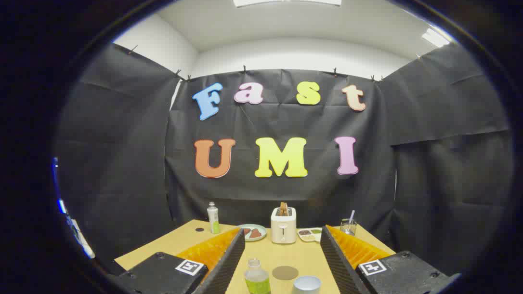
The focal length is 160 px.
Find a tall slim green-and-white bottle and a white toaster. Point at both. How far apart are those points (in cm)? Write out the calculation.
Tall slim green-and-white bottle: at (213, 218), depth ~ 77.6 cm
White toaster: at (283, 225), depth ~ 69.1 cm
Offset in the image plane ~ 39.5 cm
Depth offset = 77.6 - 69.1 = 8.5 cm
Total distance = sqrt(offset in the image plane**2 + depth offset**2) = sqrt(39.5**2 + 8.5**2) = 40.4 cm
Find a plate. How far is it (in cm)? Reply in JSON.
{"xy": [252, 232], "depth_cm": 78.5}
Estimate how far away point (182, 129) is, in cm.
101.2
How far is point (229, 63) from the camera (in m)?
1.12
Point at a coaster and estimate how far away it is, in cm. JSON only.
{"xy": [285, 273], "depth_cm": 43.6}
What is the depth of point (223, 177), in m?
1.01
